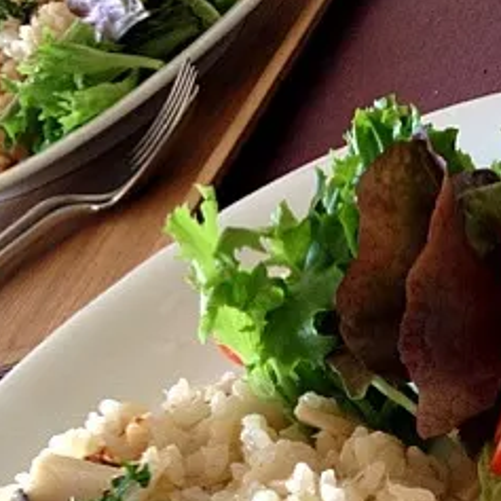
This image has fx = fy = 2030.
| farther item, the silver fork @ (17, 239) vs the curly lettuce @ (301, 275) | the silver fork |
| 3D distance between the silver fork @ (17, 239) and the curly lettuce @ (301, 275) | 18 centimeters |
